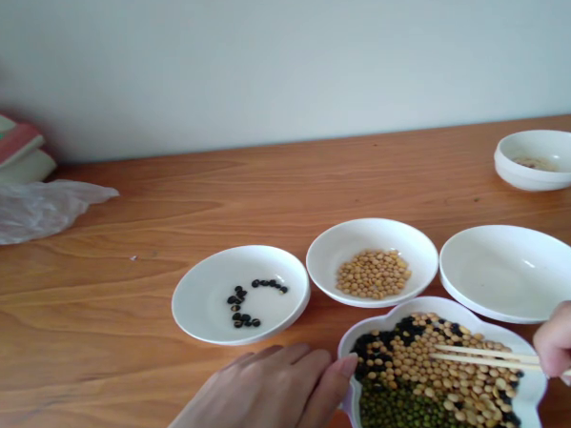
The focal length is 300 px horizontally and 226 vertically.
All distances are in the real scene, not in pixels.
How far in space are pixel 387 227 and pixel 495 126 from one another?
419 mm

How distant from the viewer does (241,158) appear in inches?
21.55

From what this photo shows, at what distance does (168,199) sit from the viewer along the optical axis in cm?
48.2

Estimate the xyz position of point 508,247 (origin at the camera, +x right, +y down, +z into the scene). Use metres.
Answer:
(0.203, 0.039, 0.236)

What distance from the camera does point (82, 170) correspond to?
618 mm

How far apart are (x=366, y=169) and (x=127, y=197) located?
14.37 inches

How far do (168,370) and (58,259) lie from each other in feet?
0.849

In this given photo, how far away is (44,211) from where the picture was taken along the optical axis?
0.463m

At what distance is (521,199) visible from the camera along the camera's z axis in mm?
333

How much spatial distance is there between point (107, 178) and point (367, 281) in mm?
496

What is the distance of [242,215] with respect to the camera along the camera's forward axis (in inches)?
16.46

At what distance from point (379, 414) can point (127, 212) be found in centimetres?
45.2

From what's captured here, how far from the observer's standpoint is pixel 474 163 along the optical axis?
411mm

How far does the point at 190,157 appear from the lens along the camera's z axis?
0.582 m

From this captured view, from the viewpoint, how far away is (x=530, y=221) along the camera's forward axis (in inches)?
11.92

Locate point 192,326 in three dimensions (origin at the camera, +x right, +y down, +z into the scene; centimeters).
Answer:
(-7.8, 12.9, 25.9)

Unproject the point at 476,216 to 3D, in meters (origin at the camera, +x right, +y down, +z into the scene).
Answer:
(0.230, 0.003, 0.324)
